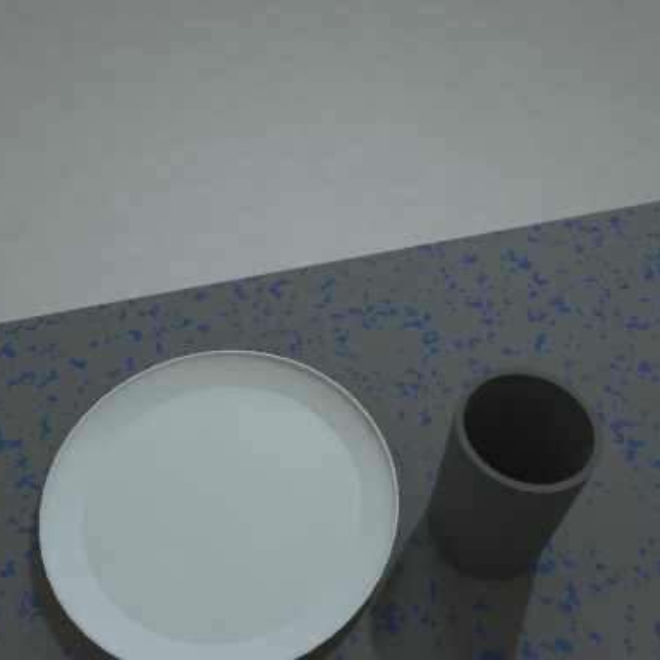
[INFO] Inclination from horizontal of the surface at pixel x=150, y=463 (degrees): 0 deg
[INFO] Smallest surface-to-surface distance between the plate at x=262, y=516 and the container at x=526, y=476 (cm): 1.6 cm
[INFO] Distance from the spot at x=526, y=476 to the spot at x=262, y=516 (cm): 13.8 cm
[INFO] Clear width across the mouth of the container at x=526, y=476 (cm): 5.4 cm
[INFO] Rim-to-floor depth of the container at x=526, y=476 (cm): 8.6 cm
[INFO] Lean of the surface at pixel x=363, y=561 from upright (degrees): 64 deg
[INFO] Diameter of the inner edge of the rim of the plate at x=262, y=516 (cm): 17.9 cm
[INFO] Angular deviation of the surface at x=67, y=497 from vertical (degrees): 64 deg
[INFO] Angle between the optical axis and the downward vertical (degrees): 40 deg
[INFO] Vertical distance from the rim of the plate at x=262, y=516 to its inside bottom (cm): 1.1 cm
